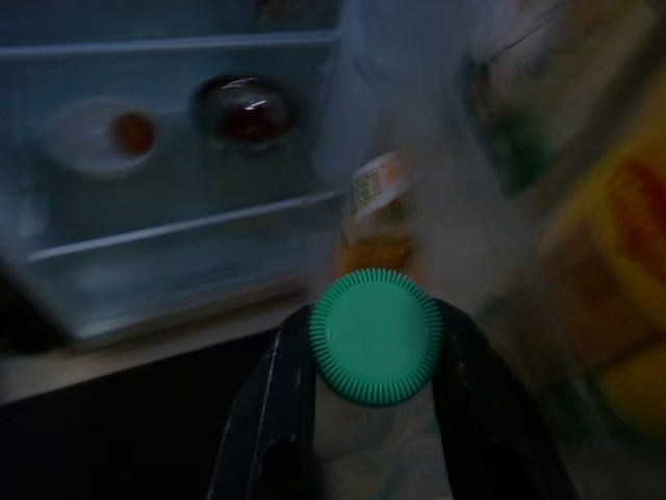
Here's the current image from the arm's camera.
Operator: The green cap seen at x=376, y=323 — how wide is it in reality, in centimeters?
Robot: Something like 2.8 cm.
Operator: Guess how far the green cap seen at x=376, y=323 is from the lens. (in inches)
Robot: About 3.5 in.
